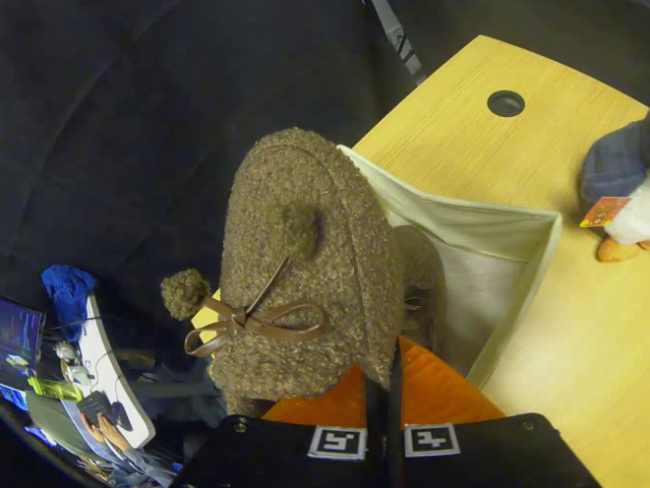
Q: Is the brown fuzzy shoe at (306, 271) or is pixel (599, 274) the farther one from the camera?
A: Pixel (599, 274)
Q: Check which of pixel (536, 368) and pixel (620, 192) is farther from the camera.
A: Pixel (536, 368)
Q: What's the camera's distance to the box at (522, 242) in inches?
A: Around 9.4 inches
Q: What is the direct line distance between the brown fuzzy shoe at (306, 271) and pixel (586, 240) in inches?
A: Around 13.4 inches
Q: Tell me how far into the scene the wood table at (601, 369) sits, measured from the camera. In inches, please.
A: Around 9.1 inches
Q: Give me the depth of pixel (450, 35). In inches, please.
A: Around 21.8 inches
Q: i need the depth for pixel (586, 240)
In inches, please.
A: Around 11.1 inches
